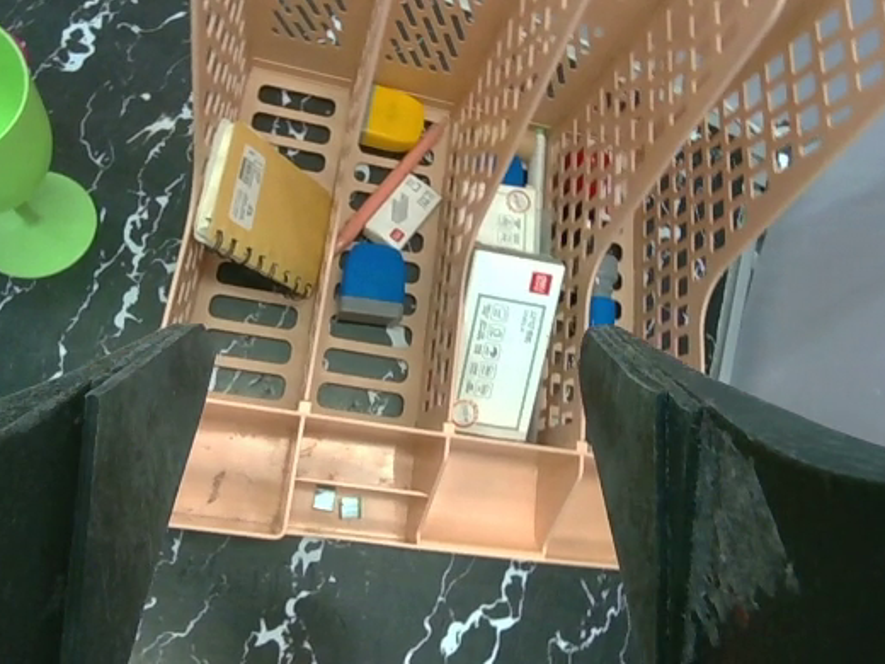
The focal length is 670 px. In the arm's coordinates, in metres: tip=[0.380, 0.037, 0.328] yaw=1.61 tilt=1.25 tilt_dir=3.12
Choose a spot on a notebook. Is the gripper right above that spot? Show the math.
Notebook: pixel (262, 211)
Where the gripper would land: (305, 454)
Error right in the picture ≈ -0.038 m
Error up in the picture ≈ 0.139 m
Picture right, in the arm's axes = (cos(yaw), sin(yaw)) = (cos(1.61), sin(1.61)) = (-0.039, 0.999)
Picture up, in the arm's axes = (-sin(yaw), cos(yaw)) = (-0.999, -0.039)
Move = error right × picture right + error up × picture up = -0.038 × (-0.039, 0.999) + 0.139 × (-0.999, -0.039) = (-0.137, -0.043) m
Goal = tip + move = (0.380, 0.037) + (-0.137, -0.043) = (0.243, -0.006) m
Length of the move = √((-0.137)² + (-0.043)²) = 0.144 m
Lined up (within 0.02 m)? 0.144 ≥ 0.02, so no
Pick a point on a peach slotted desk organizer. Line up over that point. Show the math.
Peach slotted desk organizer: pixel (705, 12)
Where the gripper would land: (305, 454)
Error right in the picture ≈ 0.175 m
Error up in the picture ≈ 0.199 m
Picture right, in the arm's axes = (cos(yaw), sin(yaw)) = (cos(1.61), sin(1.61)) = (-0.039, 0.999)
Picture up, in the arm's axes = (-sin(yaw), cos(yaw)) = (-0.999, -0.039)
Move = error right × picture right + error up × picture up = 0.175 × (-0.039, 0.999) + 0.199 × (-0.999, -0.039) = (-0.206, 0.167) m
Goal = tip + move = (0.380, 0.037) + (-0.206, 0.167) = (0.174, 0.204) m
Length of the move = √((-0.206)² + 0.167²) = 0.265 m
Lined up before the move (within 0.02 m)? 0.265 ≥ 0.02, so no
